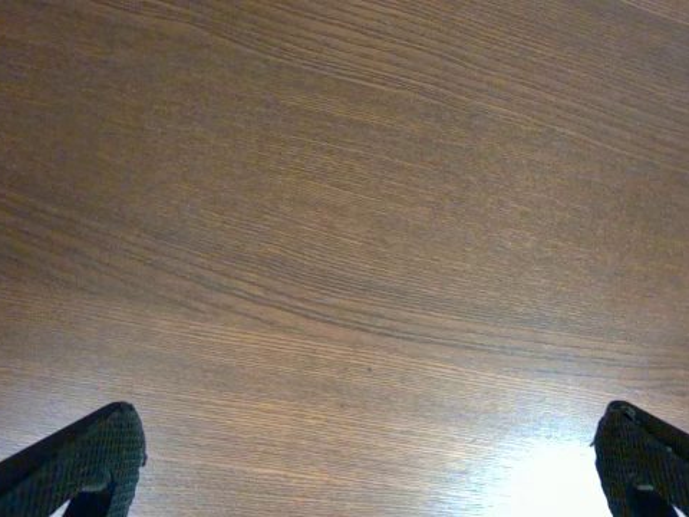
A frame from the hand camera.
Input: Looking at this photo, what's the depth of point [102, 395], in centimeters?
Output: I'd estimate 30.7 centimeters.
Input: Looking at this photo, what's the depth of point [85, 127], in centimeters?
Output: I'd estimate 29.4 centimeters.
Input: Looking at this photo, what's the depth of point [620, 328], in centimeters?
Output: I'd estimate 33.8 centimeters.
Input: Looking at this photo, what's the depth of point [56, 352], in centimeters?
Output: I'd estimate 30.2 centimeters.
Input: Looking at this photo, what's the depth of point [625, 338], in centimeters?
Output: I'd estimate 33.9 centimeters.
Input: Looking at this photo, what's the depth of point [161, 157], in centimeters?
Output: I'd estimate 29.9 centimeters.
